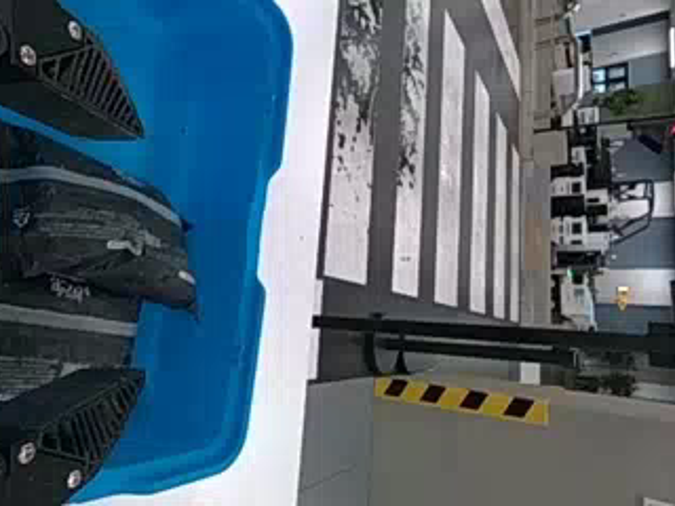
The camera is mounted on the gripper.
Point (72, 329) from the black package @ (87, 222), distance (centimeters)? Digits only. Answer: 6.2
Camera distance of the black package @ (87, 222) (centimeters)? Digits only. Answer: 22.1
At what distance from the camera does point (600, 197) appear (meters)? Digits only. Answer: 7.081
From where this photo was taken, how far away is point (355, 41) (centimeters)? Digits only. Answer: 221.5
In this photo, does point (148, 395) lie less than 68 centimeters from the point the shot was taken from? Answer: yes
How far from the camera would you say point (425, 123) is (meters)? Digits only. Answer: 3.030
